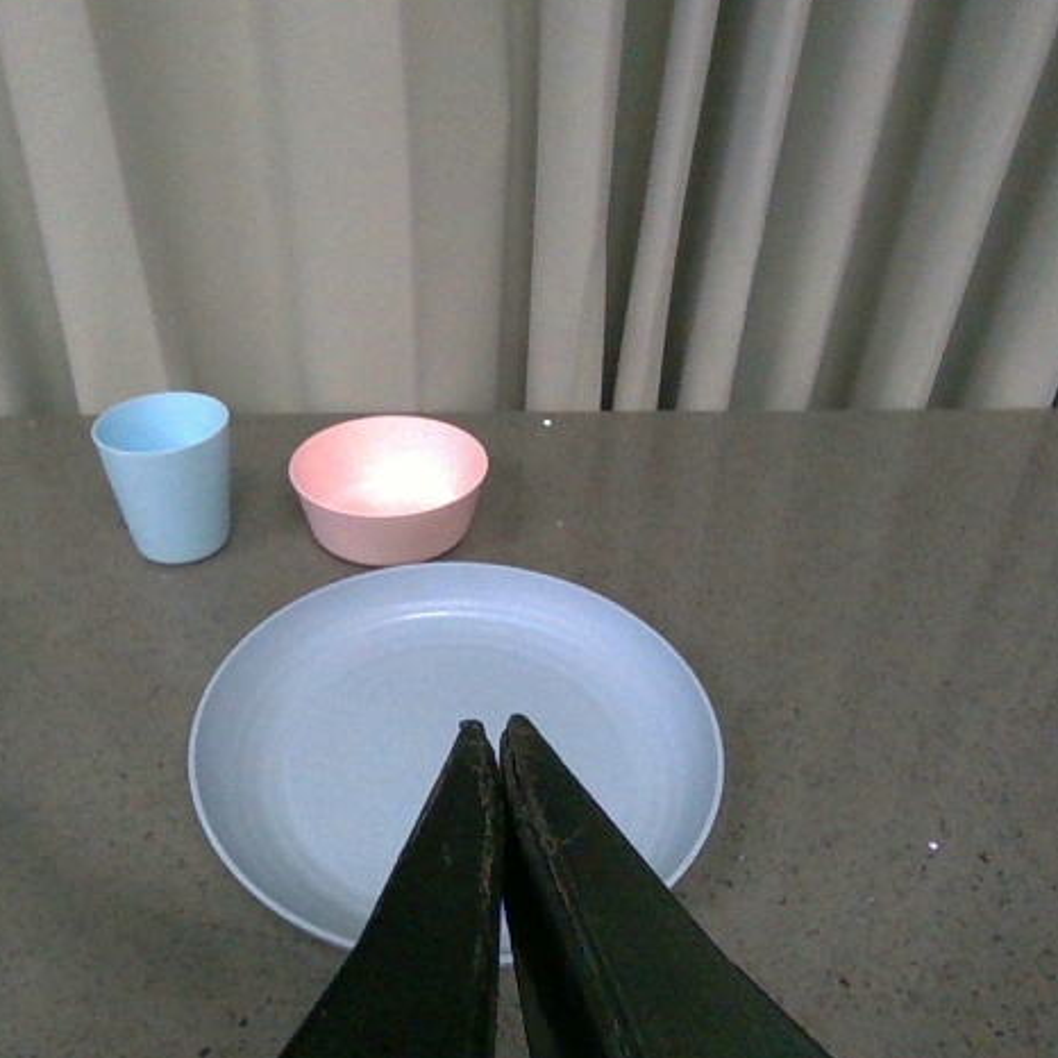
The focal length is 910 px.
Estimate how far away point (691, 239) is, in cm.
62.9
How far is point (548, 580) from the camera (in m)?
0.460
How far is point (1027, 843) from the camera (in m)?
0.362
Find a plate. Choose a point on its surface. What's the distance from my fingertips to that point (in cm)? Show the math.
Where the fingertips would meet: pixel (491, 743), depth ≈ 10.0 cm
Plate: pixel (332, 711), depth ≈ 41.7 cm
Ahead = object depth - fingertip depth = 41.7 - 10.0 = 31.7 cm
Right of the fingertips ≈ -4.8 cm
Down from the fingertips ≈ 5.7 cm
Straight-line distance = √(ahead² + right² + down²) = √(31.7² + (-4.8)² + 5.7²) = 32.6 cm
